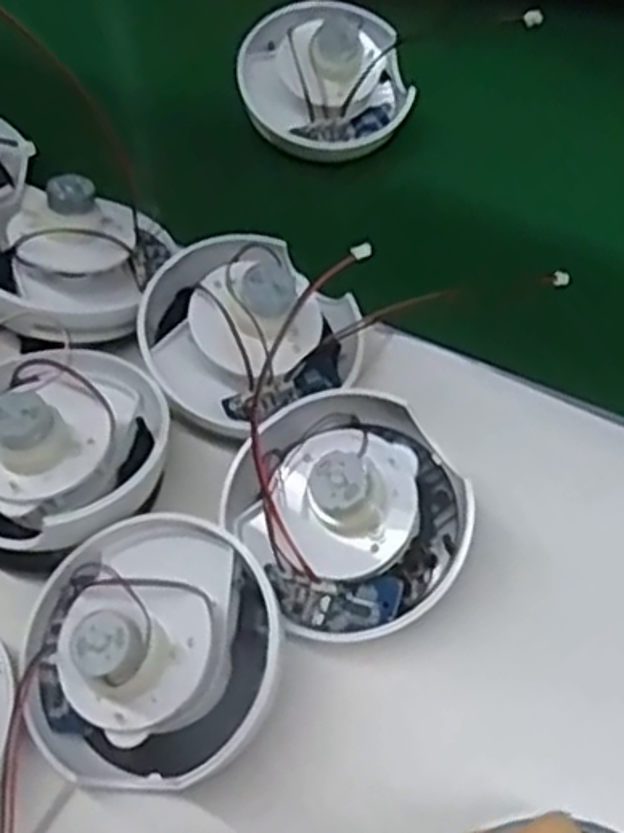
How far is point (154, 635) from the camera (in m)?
0.354
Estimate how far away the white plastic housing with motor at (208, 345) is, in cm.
47.3
